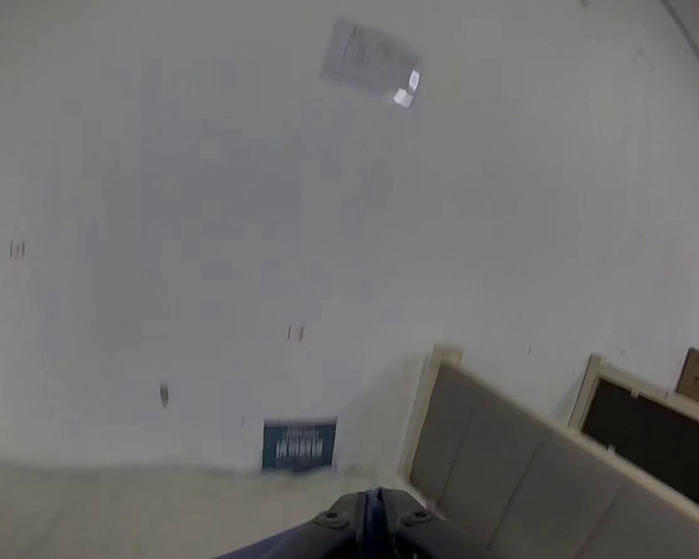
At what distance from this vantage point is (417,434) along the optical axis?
2.619 feet

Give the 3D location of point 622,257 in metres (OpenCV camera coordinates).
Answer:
(1.057, -0.132, 1.131)

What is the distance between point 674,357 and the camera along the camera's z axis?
1.56 m

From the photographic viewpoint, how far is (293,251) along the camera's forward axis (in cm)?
72.0

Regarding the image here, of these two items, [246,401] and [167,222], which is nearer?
[167,222]

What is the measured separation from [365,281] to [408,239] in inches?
5.53

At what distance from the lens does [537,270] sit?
3.161ft

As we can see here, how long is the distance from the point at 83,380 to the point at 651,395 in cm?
167.9

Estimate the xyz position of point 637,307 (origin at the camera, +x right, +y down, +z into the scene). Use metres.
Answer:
(1.275, 0.071, 1.239)

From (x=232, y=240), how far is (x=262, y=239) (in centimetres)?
6.0

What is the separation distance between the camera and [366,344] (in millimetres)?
802

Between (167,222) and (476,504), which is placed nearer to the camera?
(476,504)

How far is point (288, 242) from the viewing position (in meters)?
0.71

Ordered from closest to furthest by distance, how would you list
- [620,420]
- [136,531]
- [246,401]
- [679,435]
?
[136,531] < [246,401] < [679,435] < [620,420]

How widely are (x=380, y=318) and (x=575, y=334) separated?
77.9cm

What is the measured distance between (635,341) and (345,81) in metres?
1.60

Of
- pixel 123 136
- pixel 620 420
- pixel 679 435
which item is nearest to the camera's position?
pixel 123 136

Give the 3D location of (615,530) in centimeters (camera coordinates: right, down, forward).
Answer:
(34.0, 30.8, 28.6)

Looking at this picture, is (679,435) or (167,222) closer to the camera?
(167,222)

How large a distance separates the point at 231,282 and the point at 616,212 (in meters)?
1.31

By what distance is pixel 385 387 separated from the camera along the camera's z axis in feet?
2.74

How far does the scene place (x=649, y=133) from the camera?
1.12 meters

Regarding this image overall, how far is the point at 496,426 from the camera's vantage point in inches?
21.81
